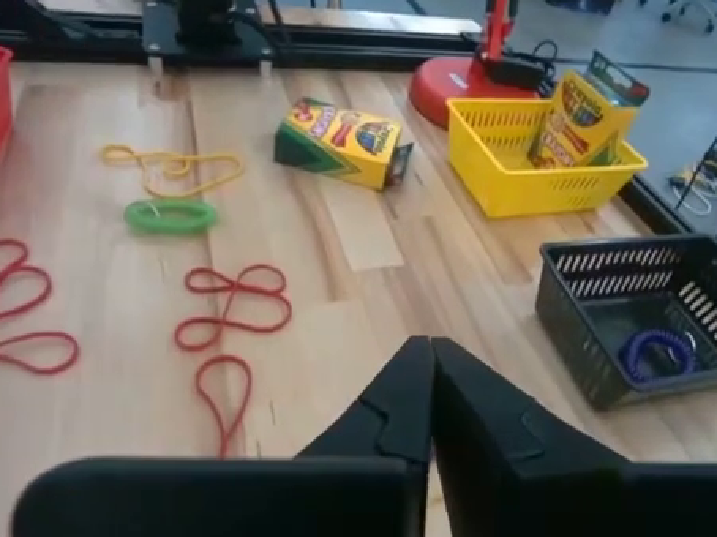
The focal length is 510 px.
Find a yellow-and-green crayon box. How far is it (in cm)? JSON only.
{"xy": [335, 141], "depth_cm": 42.9}
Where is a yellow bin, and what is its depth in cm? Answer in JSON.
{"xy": [514, 188], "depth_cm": 40.9}
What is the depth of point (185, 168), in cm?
41.0
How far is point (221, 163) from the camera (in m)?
0.424
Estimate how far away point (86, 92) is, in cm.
46.0
